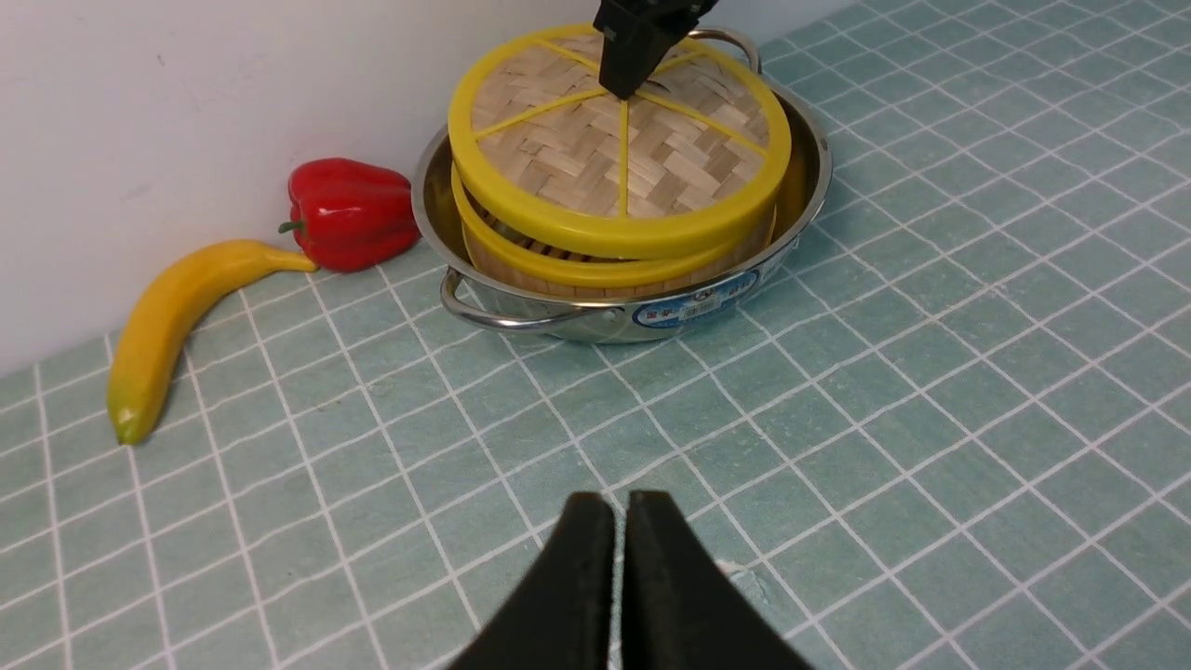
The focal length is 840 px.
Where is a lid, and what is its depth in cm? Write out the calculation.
Location: (638, 178)
Edge pixels: (448, 121), (786, 167)
Span in the image = sqrt((786 - 448)**2 + (167 - 121)**2) = 341 px
True span ~ 20.7 cm
Depth = focal length * true span / span in the image = 840 * 20.7 / 341 = 51.0 cm
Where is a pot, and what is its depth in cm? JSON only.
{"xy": [643, 317], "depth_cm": 49.4}
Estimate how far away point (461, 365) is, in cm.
53.9
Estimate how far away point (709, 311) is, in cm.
52.1
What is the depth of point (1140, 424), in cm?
47.1
